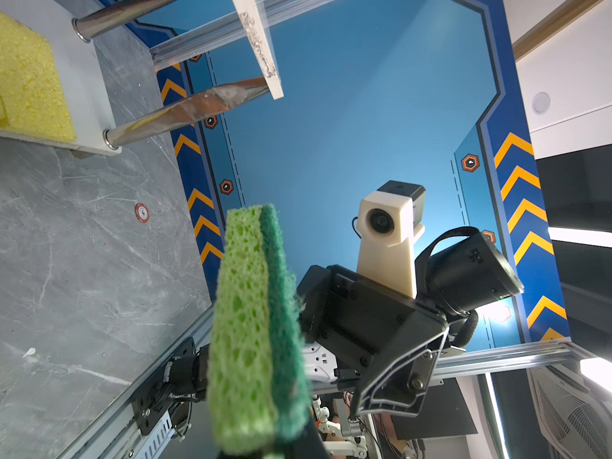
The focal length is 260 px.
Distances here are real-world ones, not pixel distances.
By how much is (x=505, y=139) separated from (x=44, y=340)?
101.7 centimetres

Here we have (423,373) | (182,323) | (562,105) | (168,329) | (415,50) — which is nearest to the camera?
(423,373)

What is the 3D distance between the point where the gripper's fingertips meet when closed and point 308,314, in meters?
0.135

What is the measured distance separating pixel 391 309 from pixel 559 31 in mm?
2353

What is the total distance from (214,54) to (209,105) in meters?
0.519

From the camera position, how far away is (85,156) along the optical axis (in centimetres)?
38.2

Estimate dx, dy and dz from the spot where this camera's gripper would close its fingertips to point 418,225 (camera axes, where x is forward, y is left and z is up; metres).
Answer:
(0.123, -0.101, 0.052)

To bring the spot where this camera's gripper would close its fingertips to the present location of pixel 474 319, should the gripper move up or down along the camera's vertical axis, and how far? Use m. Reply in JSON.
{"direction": "down", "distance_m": 0.038}

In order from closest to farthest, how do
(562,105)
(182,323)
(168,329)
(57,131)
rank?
1. (57,131)
2. (168,329)
3. (182,323)
4. (562,105)

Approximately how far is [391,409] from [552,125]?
2.502 m

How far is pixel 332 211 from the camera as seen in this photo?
0.772m

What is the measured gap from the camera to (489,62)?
726 millimetres

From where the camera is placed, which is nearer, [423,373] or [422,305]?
[423,373]

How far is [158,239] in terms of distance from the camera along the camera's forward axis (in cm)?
54.2

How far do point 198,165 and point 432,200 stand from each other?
692 millimetres

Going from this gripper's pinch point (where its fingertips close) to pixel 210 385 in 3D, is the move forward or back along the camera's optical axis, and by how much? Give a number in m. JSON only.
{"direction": "back", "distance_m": 0.037}

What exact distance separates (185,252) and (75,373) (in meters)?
0.358

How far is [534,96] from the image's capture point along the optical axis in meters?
1.978

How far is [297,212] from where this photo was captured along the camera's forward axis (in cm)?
77.5

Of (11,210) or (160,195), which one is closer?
(11,210)

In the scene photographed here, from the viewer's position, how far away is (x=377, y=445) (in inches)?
37.01

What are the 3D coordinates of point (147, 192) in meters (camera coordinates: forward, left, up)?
(0.535, 0.358, 0.077)

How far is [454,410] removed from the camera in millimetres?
895

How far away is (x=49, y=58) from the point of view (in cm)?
27.3

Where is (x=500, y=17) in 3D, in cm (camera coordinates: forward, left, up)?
(71.7, -48.8, 50.3)

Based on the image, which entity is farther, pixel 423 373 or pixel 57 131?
pixel 57 131

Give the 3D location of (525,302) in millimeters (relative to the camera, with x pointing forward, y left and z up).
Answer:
(777, -579, -181)
